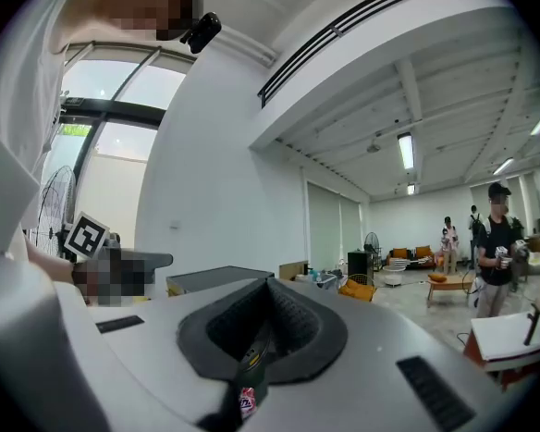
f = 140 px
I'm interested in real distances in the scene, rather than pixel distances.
Question: Please estimate how far point (337, 170) lies from point (155, 174). Roughly is fine. Tell me briefly.
Answer: Looks like 3.5 metres.

Question: Which would the camera see as farther away: point (216, 210) or point (328, 181)? Tell me briefly.
Answer: Point (328, 181) is the more distant one.

Question: is point (337, 170) further away than 6 metres from cam
Answer: No.

